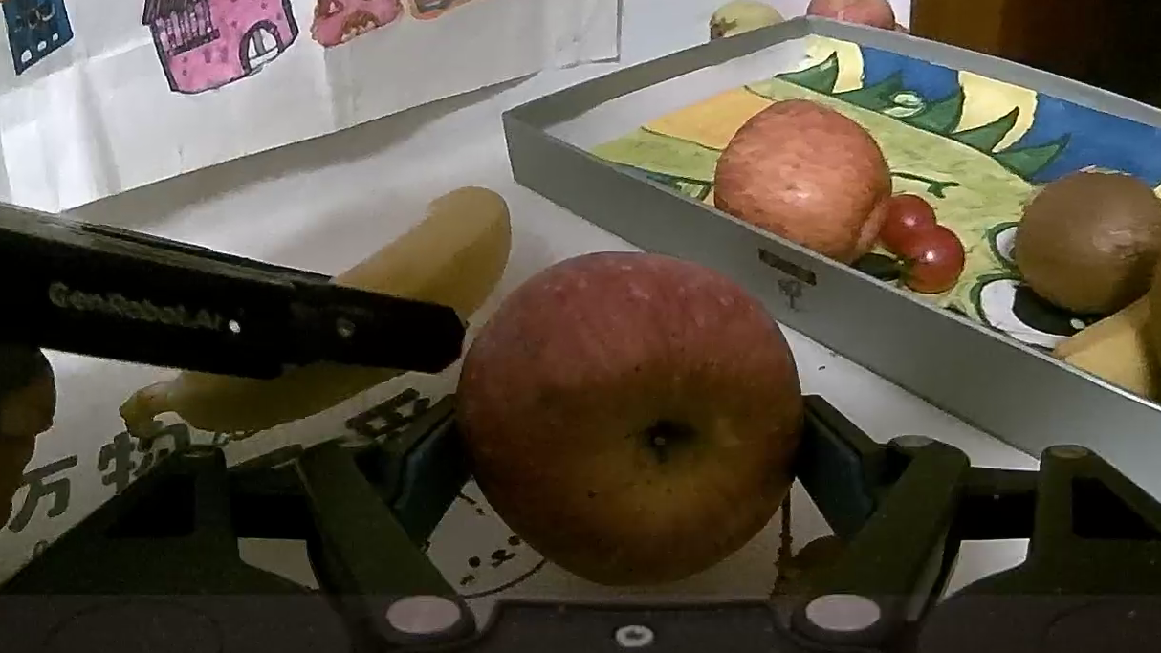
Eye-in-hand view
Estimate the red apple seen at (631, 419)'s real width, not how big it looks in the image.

Approximately 5.6 centimeters.

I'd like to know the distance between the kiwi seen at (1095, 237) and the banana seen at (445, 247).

Approximately 20.4 centimeters.

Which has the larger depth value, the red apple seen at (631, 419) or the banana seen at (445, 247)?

The banana.

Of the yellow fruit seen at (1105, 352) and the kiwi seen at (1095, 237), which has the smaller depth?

The yellow fruit.

